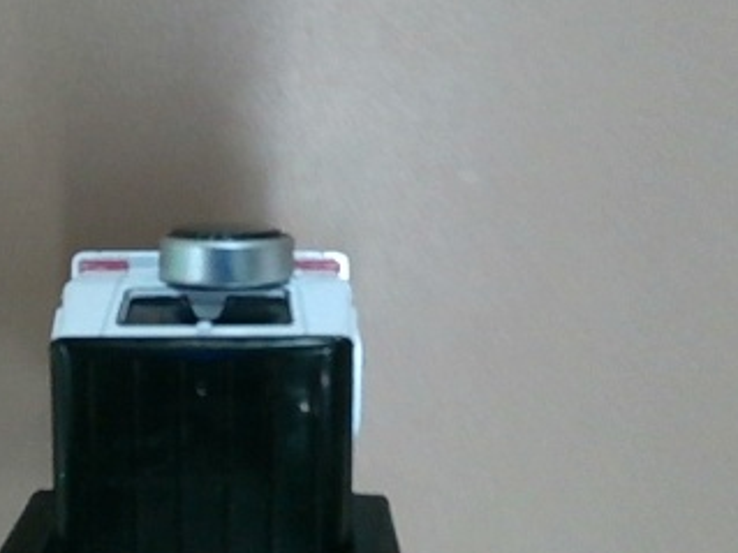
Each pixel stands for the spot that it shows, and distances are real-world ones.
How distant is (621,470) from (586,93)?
10.2 centimetres

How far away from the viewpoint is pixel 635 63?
23.3 cm

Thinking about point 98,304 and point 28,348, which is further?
point 28,348

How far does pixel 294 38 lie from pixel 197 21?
0.94 inches

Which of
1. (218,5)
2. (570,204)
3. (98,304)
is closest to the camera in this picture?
(98,304)

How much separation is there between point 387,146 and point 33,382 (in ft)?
0.349

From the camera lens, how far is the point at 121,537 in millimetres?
134

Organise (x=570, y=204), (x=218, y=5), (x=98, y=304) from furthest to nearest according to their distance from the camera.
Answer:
(x=570, y=204)
(x=218, y=5)
(x=98, y=304)

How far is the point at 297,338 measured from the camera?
5.25 inches

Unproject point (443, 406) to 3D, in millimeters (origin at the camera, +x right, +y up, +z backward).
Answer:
(19, -34, -240)

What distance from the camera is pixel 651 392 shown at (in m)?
0.251

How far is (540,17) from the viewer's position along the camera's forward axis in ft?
0.741

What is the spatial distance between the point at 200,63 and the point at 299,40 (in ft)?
0.082

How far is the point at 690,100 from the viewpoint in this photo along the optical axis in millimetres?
237

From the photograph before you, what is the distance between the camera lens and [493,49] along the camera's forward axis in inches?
8.86

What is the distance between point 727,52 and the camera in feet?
0.777

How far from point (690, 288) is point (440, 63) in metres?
0.090

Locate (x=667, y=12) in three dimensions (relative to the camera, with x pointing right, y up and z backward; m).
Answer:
(0.075, 0.067, -0.232)

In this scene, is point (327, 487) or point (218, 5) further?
point (218, 5)

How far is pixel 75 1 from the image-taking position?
0.203 m

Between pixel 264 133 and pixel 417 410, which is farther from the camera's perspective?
pixel 417 410

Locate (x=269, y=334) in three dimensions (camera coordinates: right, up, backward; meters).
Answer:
(-0.015, -0.008, -0.133)

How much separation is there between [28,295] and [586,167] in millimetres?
145
